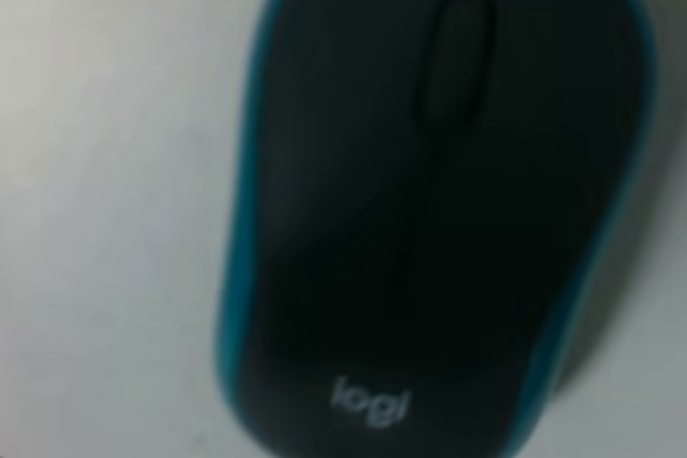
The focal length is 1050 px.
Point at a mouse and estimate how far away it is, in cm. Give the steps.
Pixel: (451, 88)
Edge pixels: (240, 164), (615, 226)
Size in pixels = sqrt((615 - 240)**2 + (226 - 164)**2) = 380 px
Physical size ~ 5.7 cm
Depth = focal length * physical size / size in pixels = 1050 * 5.7 / 380 = 15.8 cm
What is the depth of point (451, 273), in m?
0.150
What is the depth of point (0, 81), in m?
0.185
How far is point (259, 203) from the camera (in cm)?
15.7
